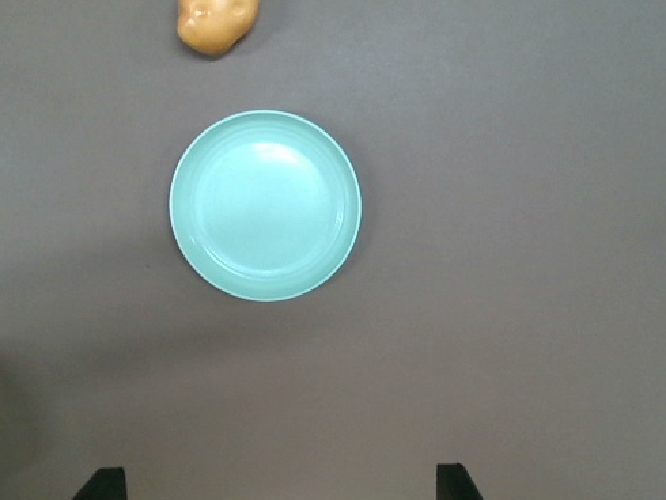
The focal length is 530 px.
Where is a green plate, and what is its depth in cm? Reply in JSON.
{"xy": [264, 196], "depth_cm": 55.6}
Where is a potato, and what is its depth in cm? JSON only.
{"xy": [219, 0], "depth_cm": 47.0}
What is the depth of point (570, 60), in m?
0.551
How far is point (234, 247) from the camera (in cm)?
56.7
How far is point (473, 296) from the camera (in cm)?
60.9
